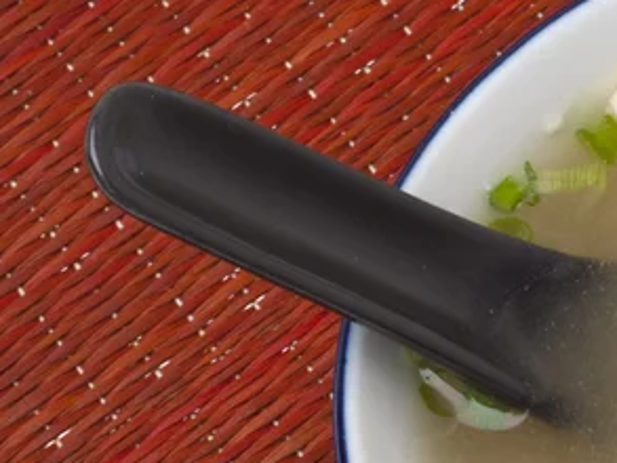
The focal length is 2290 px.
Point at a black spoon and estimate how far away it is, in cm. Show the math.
Pixel: (352, 245)
Opposite edges: (91, 118), (588, 392)
Size in pixels = sqrt((588 - 91)^2 + (392 - 118)^2) = 568 px
Actual size ≈ 7.2 cm
Depth = focal length * actual size / size in pixels = 2290 * 7.2 / 568 = 29.0 cm
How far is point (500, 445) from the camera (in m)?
0.318
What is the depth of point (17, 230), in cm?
36.1
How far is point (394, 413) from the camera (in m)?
0.309
